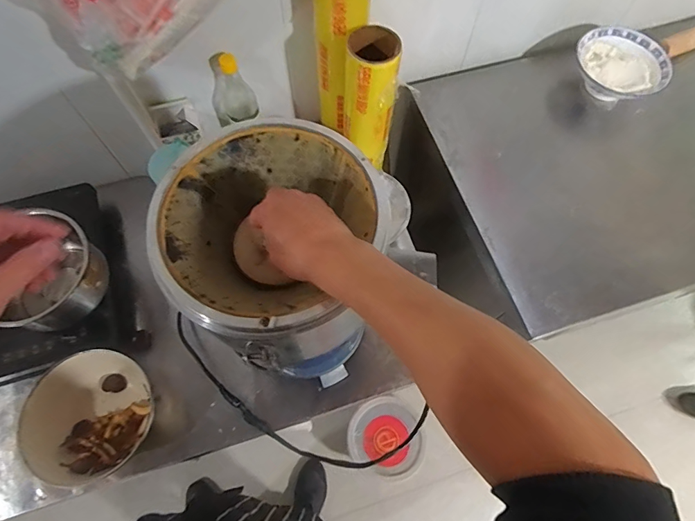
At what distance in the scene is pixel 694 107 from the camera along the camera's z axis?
0.875 meters

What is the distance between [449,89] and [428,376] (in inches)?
32.48

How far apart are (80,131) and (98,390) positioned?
0.477 m

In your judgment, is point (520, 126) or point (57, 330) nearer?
point (57, 330)

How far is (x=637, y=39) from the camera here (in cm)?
89.8

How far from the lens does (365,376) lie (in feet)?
2.411

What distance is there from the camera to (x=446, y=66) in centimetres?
91.6

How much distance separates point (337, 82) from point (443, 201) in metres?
0.558

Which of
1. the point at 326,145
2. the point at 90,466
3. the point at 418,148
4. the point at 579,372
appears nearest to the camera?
the point at 326,145

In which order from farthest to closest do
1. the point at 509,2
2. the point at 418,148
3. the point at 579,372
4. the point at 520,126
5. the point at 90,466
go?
the point at 579,372 > the point at 418,148 > the point at 520,126 > the point at 509,2 > the point at 90,466

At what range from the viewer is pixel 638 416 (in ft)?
4.832

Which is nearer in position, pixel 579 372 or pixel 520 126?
pixel 520 126

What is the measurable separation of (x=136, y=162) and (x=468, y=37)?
768mm

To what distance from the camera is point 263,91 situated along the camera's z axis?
31.85 inches

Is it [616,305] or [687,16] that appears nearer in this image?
[616,305]

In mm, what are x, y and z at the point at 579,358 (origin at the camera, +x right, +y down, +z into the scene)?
(778, 329, 1386)

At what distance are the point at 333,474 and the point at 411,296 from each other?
1196mm

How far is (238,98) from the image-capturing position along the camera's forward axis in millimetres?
820

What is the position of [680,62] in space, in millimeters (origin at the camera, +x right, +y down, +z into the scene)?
(760, -452, 945)

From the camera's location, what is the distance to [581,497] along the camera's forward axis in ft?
0.638

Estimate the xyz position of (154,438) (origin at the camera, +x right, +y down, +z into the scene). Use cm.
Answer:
(-33.5, 31.0, 72.0)

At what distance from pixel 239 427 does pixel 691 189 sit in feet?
3.186

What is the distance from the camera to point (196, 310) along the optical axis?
1.203 ft
